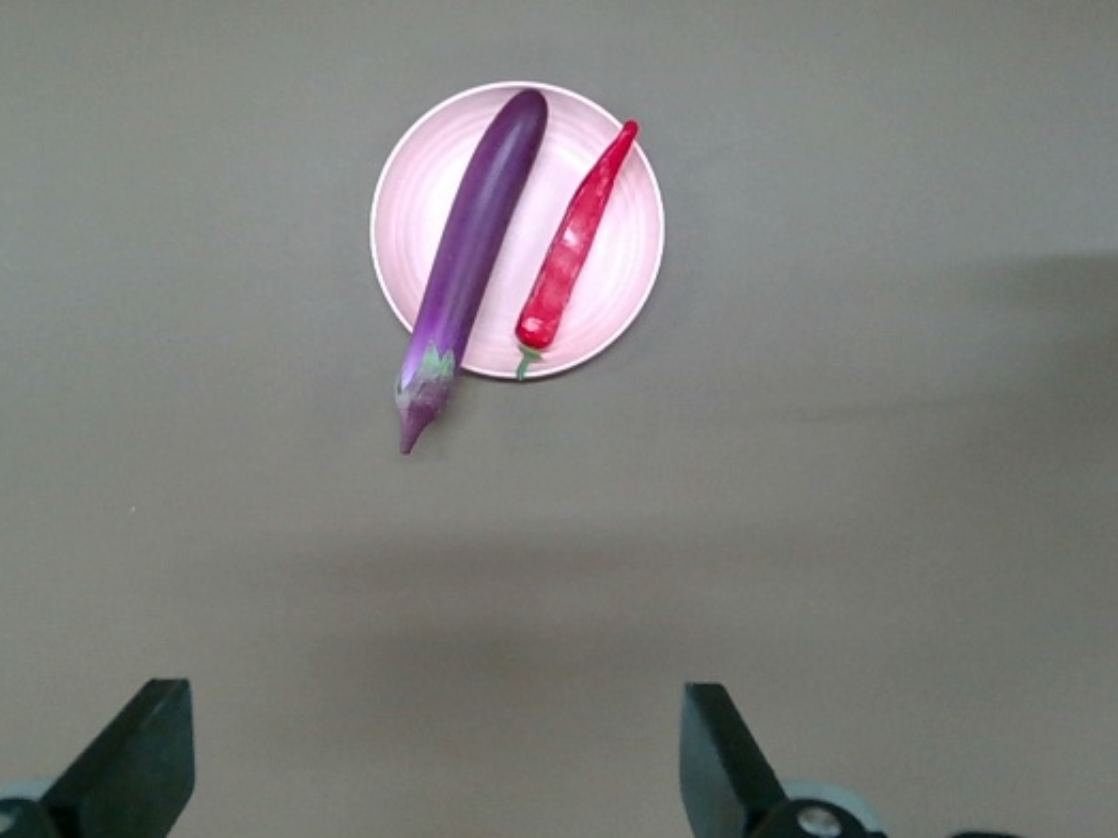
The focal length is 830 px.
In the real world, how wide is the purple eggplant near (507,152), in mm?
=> 37
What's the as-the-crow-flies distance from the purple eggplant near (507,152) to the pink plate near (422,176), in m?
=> 0.068
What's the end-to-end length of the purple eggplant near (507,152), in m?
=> 0.239
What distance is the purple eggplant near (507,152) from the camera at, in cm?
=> 53.0
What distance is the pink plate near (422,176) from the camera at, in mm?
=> 565
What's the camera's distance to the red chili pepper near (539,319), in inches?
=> 21.5
